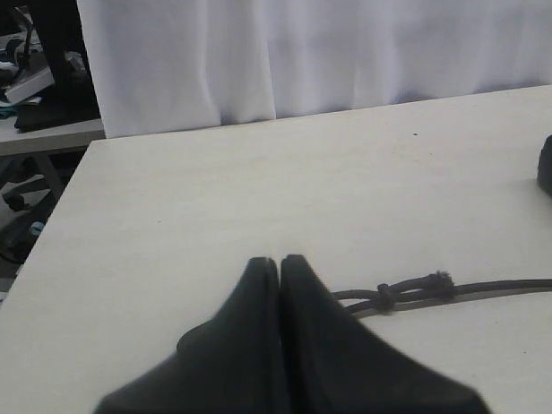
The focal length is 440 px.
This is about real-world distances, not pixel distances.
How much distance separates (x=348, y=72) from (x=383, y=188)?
0.780 feet

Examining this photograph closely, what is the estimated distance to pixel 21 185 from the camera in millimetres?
1678

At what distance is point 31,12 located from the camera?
66.2cm

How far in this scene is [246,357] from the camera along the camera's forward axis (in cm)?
6.9

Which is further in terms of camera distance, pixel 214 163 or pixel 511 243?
pixel 214 163

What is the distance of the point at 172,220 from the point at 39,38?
0.432m

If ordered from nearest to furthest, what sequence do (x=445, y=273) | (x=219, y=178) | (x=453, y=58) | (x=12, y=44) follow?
(x=445, y=273)
(x=219, y=178)
(x=453, y=58)
(x=12, y=44)

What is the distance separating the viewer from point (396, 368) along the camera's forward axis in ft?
0.208

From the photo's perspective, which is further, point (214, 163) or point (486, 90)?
point (486, 90)

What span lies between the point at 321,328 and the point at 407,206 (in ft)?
1.345

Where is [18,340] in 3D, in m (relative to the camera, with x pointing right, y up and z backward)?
(-0.208, -0.108, -0.363)

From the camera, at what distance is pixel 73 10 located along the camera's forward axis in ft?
2.175

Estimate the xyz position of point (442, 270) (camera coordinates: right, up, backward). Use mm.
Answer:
(144, -55, -388)

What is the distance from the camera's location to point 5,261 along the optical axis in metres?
1.316

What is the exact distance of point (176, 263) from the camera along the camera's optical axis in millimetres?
424

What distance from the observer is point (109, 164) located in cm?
59.8

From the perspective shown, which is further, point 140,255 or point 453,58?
point 453,58

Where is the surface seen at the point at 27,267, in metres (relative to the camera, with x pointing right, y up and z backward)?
(-0.242, -0.059, -0.436)

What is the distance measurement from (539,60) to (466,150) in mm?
264

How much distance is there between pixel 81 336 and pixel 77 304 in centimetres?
3.8

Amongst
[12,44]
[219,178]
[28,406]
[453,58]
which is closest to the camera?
[28,406]

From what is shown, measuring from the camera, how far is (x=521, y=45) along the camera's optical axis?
0.665m

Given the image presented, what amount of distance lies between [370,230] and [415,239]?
4.3 cm
